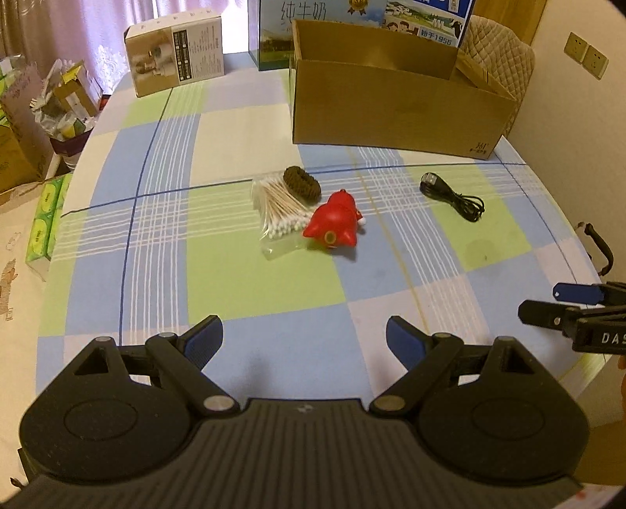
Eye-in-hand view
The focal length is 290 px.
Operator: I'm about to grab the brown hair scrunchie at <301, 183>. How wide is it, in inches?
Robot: Something like 2.0 in.
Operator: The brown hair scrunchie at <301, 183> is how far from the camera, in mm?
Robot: Close to 310 mm.
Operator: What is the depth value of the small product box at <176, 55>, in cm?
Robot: I'd say 40.8 cm.
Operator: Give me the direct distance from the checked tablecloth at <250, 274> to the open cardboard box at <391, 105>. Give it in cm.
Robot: roughly 27.0 cm
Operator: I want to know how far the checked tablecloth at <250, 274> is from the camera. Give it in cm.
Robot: Around 27.5 cm.
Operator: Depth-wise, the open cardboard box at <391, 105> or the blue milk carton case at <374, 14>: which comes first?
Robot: That's the open cardboard box.
